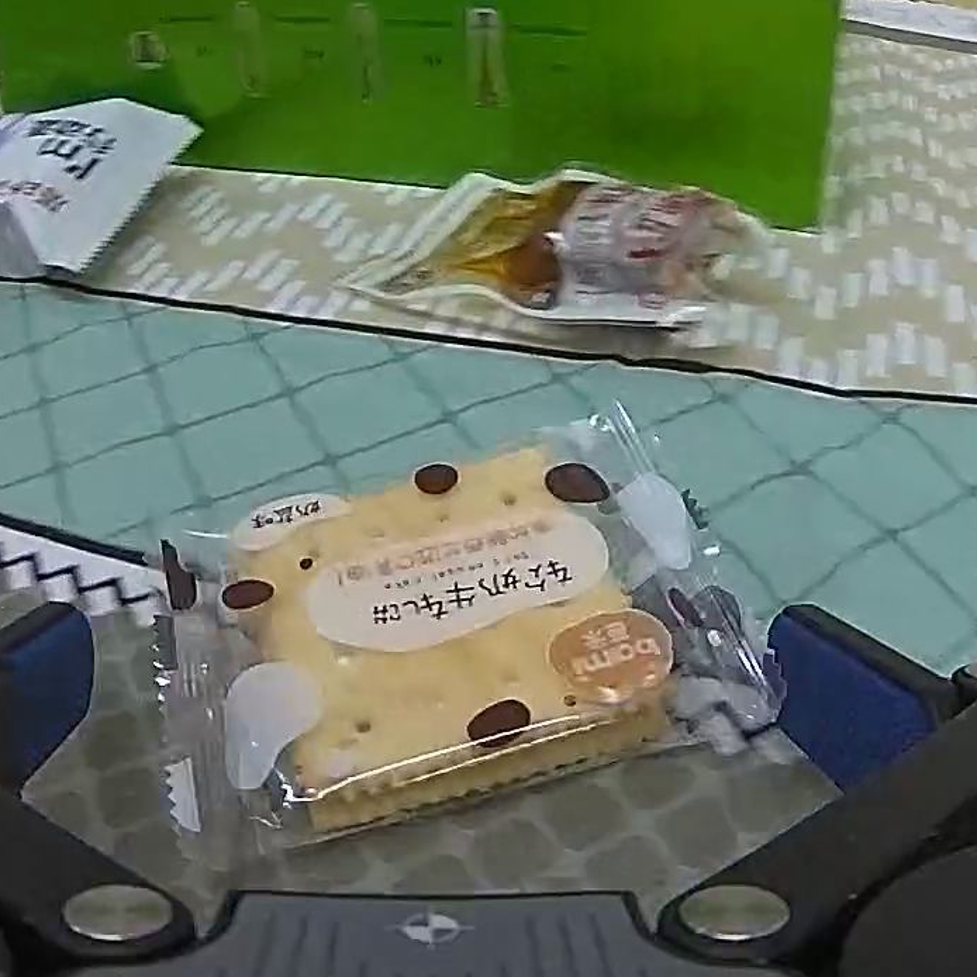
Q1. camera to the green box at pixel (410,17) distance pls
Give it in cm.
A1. about 27.9cm

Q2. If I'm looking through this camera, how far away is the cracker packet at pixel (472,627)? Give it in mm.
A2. about 140mm

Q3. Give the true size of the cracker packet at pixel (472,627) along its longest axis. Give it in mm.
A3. about 86mm

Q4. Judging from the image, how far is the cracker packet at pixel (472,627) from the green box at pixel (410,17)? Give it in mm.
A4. about 190mm

